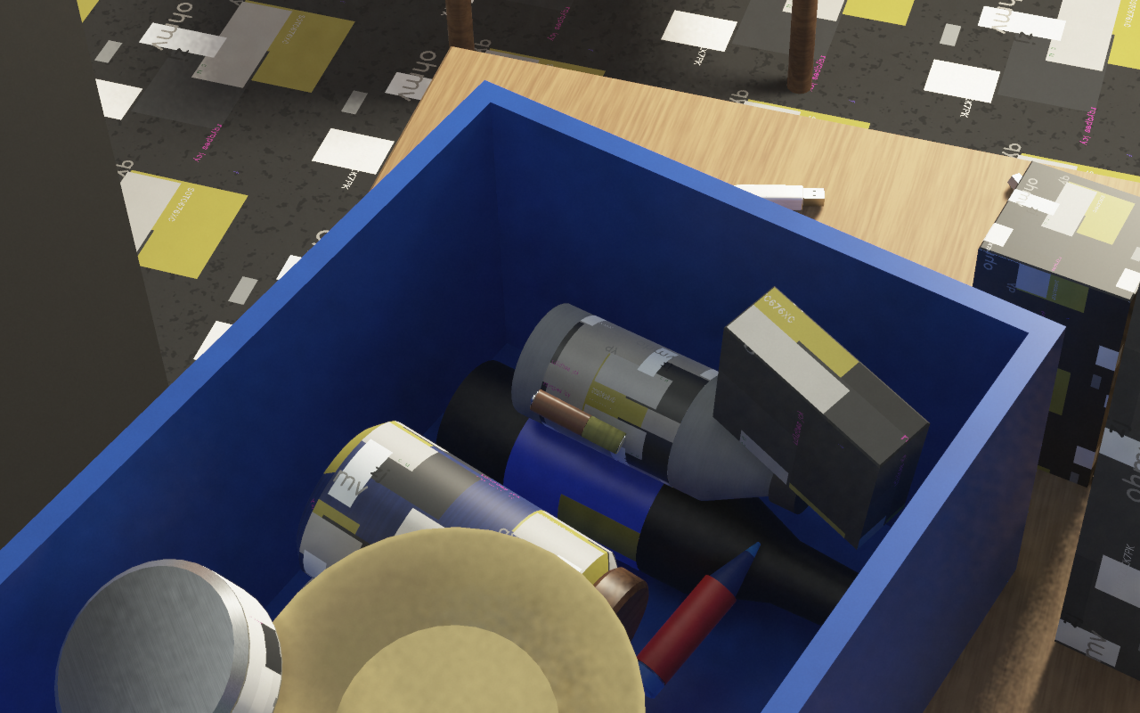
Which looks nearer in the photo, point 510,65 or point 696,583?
point 696,583

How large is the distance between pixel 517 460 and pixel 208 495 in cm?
15.6

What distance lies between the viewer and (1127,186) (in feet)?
4.059

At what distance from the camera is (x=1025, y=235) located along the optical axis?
3.360ft

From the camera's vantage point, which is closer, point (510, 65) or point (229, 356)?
point (229, 356)

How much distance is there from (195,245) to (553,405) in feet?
4.743

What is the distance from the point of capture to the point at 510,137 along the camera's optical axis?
3.445 feet

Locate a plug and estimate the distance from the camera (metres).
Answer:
(788, 195), 1.225 metres

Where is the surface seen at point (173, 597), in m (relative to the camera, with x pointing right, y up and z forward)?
(-0.152, -0.092, 0.850)

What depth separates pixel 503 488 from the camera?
3.020ft

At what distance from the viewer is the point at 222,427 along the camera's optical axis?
953mm

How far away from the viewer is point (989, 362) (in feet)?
3.149

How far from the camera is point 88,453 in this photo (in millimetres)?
1592

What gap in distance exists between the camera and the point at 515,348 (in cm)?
116.2

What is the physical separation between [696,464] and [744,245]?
0.341 feet

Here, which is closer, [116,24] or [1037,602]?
[1037,602]

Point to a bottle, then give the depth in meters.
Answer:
(635, 504), 1.022 meters

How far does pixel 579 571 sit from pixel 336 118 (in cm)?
167.9

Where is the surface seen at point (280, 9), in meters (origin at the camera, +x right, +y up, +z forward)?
(-0.344, 0.413, 2.638)
